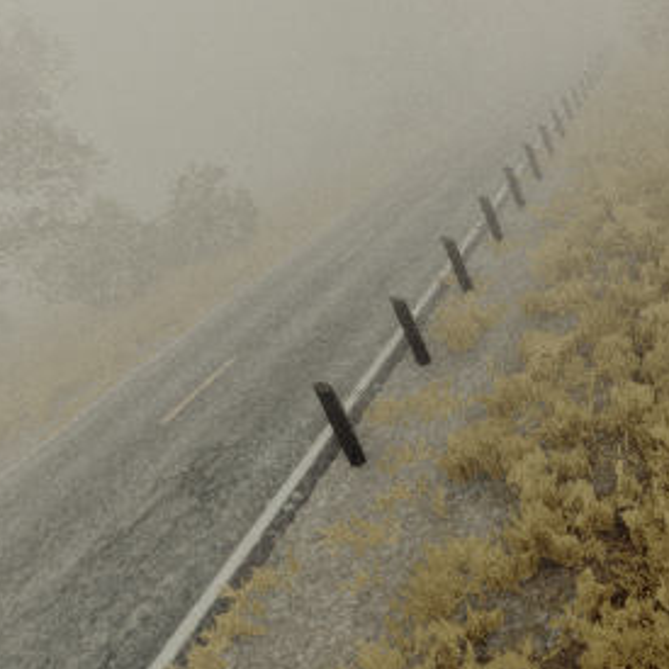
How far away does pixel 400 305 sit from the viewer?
10.6 m

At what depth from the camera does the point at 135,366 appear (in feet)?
62.4

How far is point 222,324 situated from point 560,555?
12.9 meters

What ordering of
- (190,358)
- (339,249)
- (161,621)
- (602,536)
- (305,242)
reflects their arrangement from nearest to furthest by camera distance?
(602,536), (161,621), (190,358), (339,249), (305,242)

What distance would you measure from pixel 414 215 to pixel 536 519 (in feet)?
49.9

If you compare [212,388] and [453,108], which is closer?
[212,388]

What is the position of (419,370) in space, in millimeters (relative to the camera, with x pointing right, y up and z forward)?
(1223, -464, 10723)

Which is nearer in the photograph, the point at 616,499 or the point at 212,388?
the point at 616,499

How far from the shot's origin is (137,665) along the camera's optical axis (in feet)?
22.9

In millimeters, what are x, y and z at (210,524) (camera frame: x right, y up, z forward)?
(-1257, -1977, 8756)

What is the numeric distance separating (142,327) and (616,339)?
15.6m

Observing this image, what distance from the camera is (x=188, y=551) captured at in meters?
8.41

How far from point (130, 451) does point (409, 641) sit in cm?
717

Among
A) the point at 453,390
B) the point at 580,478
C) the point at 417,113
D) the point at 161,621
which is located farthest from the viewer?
the point at 417,113

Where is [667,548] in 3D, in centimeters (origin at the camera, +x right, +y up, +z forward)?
(221, -139, 502)

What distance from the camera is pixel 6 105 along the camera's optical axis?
24829mm

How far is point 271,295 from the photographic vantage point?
60.7 ft

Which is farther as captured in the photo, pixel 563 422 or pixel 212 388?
pixel 212 388

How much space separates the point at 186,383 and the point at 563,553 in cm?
959

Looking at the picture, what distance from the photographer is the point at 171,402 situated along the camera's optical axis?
1357 centimetres

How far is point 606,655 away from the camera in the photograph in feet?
15.3

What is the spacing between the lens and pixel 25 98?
908 inches

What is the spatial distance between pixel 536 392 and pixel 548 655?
360cm
